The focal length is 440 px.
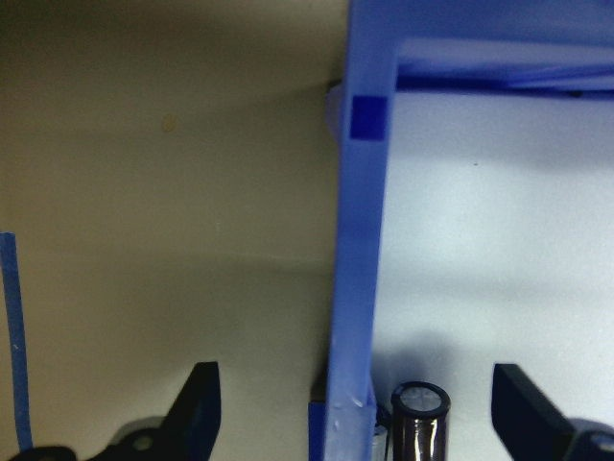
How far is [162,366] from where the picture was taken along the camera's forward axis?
0.885 feet

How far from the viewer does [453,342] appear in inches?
9.60

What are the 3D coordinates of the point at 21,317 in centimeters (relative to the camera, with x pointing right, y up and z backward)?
(-17.1, -5.1, -26.1)

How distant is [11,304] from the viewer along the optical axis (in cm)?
25.9

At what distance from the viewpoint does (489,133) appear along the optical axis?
223 millimetres

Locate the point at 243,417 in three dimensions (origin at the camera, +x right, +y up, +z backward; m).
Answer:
(-0.043, -0.117, -0.279)

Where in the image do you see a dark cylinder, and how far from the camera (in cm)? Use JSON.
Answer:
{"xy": [419, 418], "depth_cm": 21.8}

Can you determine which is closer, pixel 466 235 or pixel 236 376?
pixel 466 235

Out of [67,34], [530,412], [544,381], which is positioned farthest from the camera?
[544,381]

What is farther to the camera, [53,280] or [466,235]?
[53,280]

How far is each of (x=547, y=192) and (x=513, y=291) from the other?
5.4 cm

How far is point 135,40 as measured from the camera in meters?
0.225

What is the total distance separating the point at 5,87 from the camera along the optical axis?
0.754 ft

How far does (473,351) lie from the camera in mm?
245

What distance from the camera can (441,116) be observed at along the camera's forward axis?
0.727 feet

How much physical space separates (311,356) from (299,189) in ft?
0.336

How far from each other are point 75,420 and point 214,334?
0.109 meters

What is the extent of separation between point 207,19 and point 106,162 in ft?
0.304
